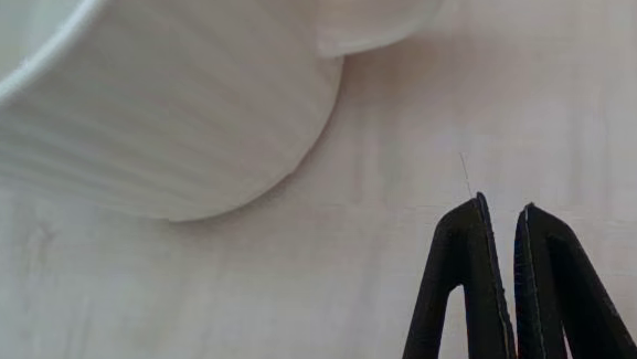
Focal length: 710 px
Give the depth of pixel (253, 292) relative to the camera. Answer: 19.7 centimetres
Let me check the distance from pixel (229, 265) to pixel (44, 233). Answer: 5.9 centimetres
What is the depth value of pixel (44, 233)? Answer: 22.3 centimetres
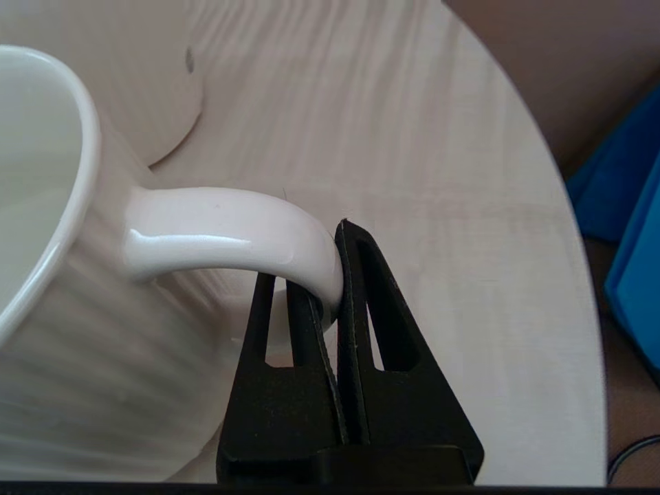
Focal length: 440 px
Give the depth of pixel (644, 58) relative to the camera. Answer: 44.4 centimetres
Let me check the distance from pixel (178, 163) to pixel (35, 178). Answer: 8.7 centimetres
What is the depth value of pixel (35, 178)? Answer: 11.3 centimetres
